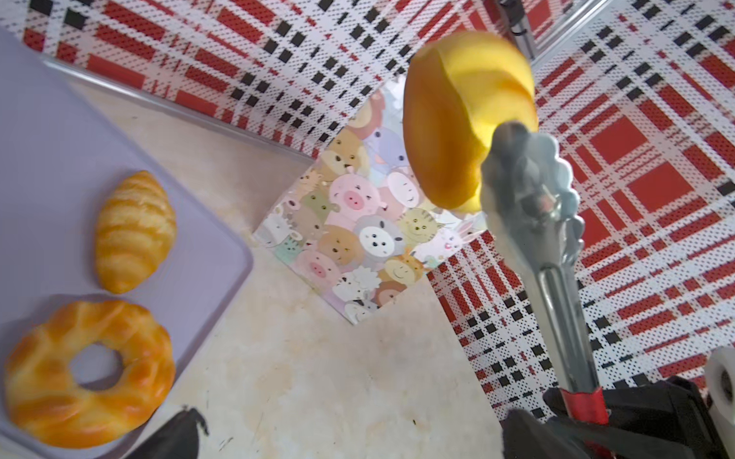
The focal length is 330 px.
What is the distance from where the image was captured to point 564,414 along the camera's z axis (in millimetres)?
254

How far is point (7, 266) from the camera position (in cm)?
24.4

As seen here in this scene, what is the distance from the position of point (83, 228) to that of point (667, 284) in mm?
903

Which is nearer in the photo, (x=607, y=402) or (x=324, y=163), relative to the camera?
(x=607, y=402)

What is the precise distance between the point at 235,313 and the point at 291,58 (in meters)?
0.41

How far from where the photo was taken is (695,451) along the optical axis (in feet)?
0.73

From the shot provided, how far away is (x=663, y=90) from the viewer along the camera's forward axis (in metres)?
0.67

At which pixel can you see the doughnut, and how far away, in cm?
[87, 373], 24.3 cm

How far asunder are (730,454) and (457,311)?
2.075 feet

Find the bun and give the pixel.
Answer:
(459, 116)

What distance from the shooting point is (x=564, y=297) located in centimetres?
19.7

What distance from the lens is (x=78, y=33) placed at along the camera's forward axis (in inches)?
15.99

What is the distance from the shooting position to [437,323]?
28.98 inches

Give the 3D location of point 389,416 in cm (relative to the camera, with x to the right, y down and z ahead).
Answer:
(3.1, 25.6, 47.1)

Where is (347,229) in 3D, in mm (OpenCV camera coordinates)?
(-27, 1, 424)

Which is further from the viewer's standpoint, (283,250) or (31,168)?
(283,250)

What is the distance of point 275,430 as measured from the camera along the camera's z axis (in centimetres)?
33.4

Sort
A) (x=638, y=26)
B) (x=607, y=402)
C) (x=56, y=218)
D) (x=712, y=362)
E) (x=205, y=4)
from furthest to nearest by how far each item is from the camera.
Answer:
1. (x=638, y=26)
2. (x=205, y=4)
3. (x=56, y=218)
4. (x=607, y=402)
5. (x=712, y=362)

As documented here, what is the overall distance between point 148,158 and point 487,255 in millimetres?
724
